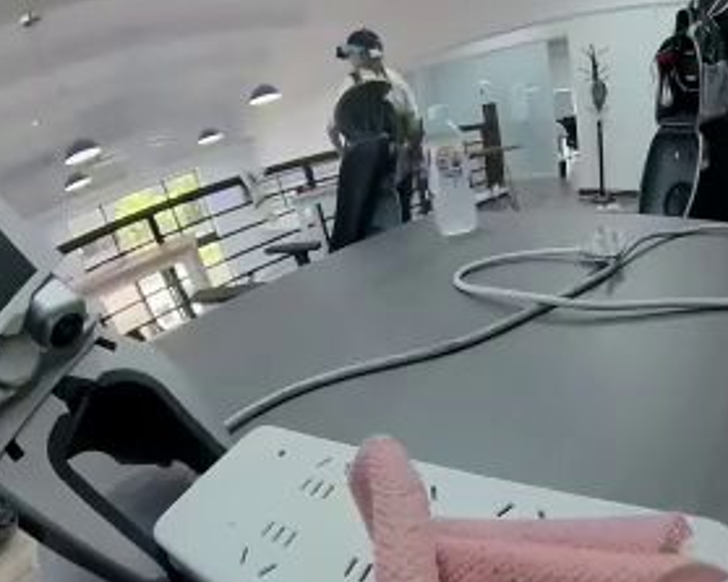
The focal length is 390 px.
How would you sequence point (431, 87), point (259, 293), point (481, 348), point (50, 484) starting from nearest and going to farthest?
point (50, 484)
point (481, 348)
point (259, 293)
point (431, 87)

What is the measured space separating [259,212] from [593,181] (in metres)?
4.168

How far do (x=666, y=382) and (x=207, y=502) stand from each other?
0.265m

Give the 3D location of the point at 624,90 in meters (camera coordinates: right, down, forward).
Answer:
(3.003, -2.594, 4.127)

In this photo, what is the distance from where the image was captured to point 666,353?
8.67 inches

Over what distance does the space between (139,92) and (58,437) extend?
5.796 meters

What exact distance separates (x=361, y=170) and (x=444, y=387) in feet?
3.111

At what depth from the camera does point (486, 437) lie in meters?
0.195

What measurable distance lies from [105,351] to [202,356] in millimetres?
239

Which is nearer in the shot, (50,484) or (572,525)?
(572,525)

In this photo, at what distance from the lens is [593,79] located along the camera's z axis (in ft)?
14.252

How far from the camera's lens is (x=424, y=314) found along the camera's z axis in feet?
1.223

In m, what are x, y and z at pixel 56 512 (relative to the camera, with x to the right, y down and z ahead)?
(-0.131, 0.082, 0.126)

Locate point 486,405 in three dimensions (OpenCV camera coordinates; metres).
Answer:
(0.074, 0.067, 0.221)

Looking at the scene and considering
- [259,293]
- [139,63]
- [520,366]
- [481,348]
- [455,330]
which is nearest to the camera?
[520,366]

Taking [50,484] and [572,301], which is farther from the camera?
[572,301]

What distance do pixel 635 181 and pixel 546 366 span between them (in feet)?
18.029

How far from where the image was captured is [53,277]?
169 mm

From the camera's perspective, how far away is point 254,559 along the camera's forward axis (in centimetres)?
12.5

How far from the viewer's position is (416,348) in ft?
1.020

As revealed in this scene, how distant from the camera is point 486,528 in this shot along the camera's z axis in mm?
102

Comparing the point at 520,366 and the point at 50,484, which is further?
the point at 520,366

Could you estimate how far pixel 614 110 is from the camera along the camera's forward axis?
4.309 metres
